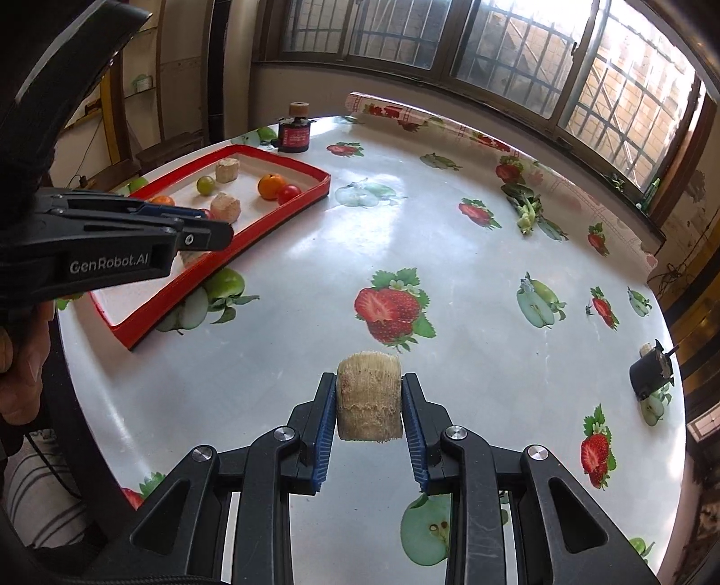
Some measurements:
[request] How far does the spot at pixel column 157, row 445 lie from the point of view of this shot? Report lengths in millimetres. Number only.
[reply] 131
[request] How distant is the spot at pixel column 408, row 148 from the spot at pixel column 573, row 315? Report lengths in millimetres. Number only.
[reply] 454
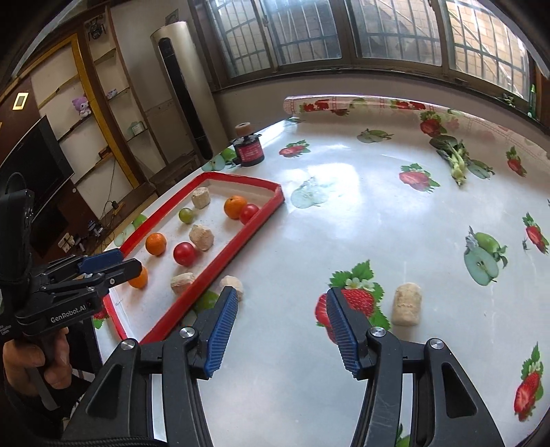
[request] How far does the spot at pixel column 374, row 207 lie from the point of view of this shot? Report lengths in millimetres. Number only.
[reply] 266
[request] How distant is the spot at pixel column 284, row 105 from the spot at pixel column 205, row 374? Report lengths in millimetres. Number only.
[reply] 623
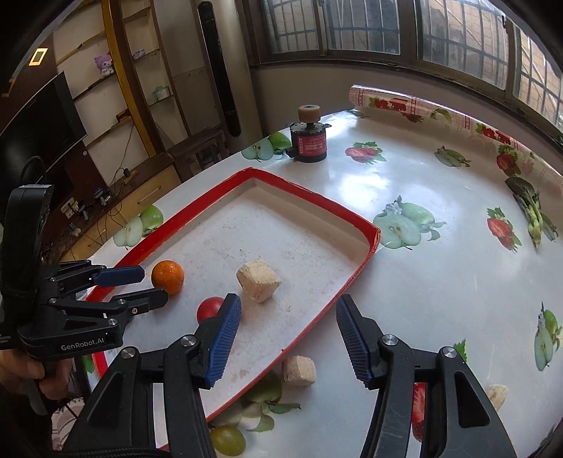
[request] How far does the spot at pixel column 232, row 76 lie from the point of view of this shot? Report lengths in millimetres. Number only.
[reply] 1327
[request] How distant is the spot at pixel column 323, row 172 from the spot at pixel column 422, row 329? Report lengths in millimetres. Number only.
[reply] 249
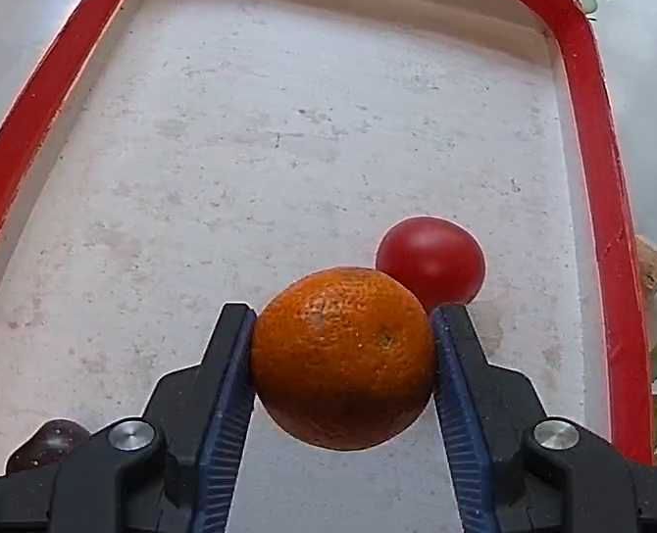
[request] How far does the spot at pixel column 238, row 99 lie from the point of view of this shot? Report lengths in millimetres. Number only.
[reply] 220
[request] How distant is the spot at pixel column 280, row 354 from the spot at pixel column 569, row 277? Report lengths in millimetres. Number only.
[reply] 138
